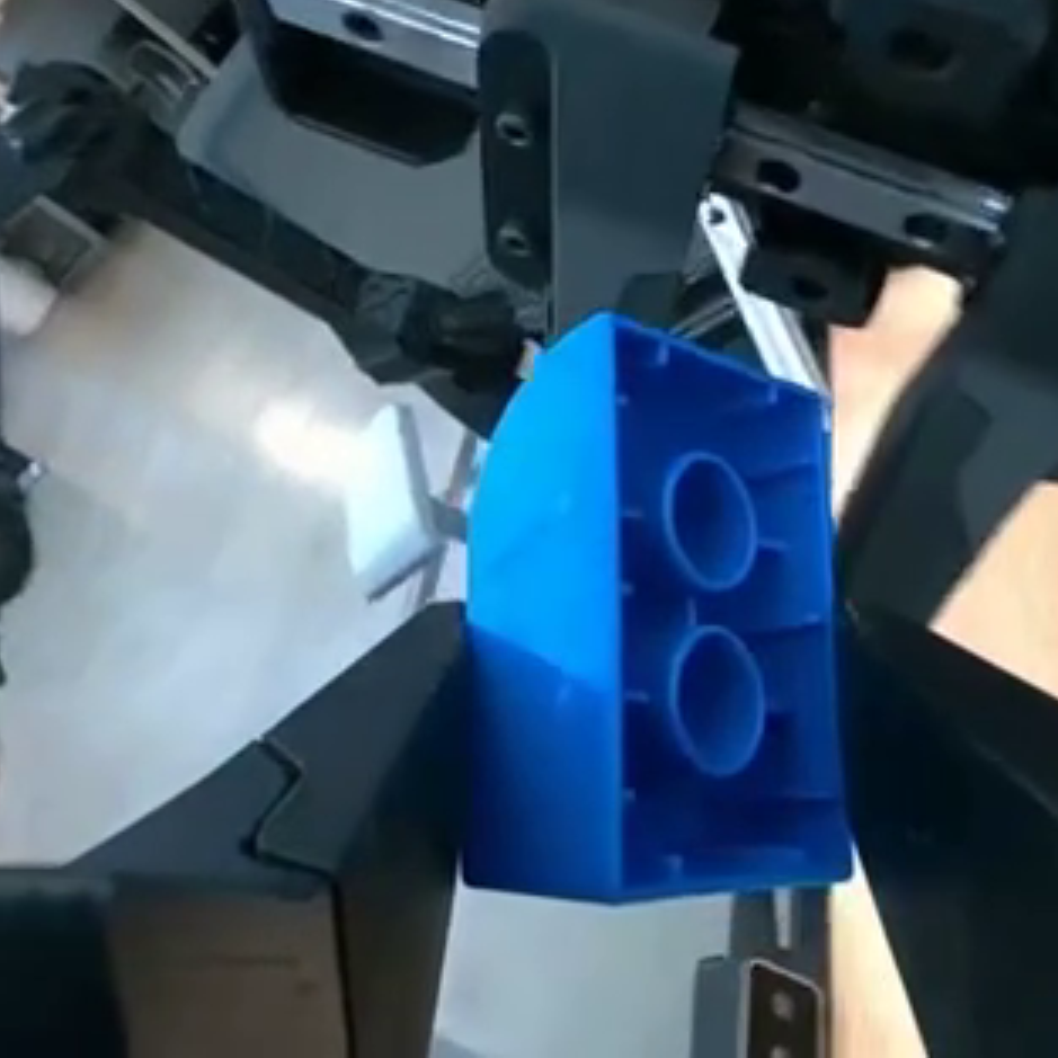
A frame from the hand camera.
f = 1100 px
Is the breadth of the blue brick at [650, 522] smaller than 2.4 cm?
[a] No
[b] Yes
a

